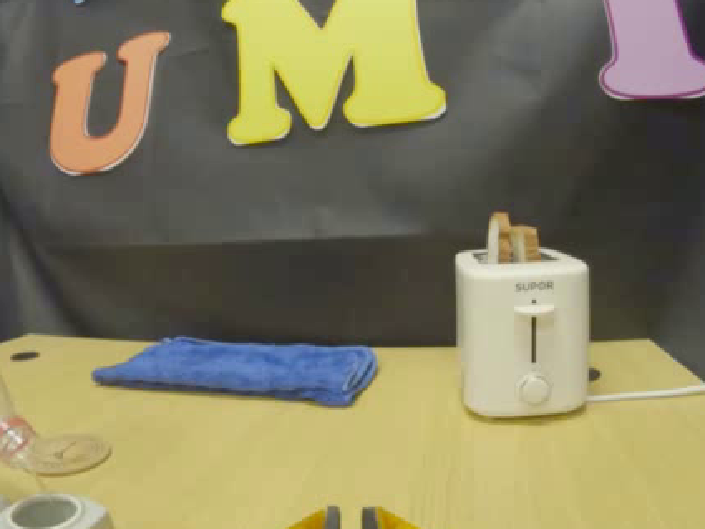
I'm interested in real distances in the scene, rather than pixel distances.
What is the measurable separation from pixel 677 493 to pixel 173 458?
0.419 metres

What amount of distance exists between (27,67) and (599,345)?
53.76 inches

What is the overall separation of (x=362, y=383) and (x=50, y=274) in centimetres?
75.8

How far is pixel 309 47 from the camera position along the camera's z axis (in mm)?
769

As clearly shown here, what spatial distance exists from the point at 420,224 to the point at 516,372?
1.029 feet

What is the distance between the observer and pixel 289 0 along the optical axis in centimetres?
77.6

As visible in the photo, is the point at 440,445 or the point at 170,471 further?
the point at 440,445

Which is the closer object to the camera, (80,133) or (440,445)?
(440,445)

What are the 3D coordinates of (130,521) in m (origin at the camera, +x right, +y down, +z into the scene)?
(-0.162, 0.209, 0.315)

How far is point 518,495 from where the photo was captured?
1.099 feet

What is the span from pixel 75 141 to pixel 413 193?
72.4 centimetres

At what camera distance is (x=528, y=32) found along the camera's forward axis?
0.610 meters

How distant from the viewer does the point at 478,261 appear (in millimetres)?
605

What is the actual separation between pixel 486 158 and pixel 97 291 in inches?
29.59

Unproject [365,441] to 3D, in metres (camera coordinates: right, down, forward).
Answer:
(0.012, 0.184, 0.459)

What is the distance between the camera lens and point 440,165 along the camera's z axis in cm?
69.6

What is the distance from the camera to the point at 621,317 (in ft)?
2.182

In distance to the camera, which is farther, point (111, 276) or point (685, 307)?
point (111, 276)

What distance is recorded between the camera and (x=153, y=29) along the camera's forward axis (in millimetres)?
906

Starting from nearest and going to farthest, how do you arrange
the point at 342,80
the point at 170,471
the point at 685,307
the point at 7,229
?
1. the point at 170,471
2. the point at 685,307
3. the point at 342,80
4. the point at 7,229

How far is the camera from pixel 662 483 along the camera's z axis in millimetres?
310

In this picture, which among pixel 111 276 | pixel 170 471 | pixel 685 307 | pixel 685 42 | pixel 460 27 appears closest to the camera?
pixel 170 471

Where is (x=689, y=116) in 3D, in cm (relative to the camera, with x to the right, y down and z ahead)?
(41.6, -21.2, 53.6)
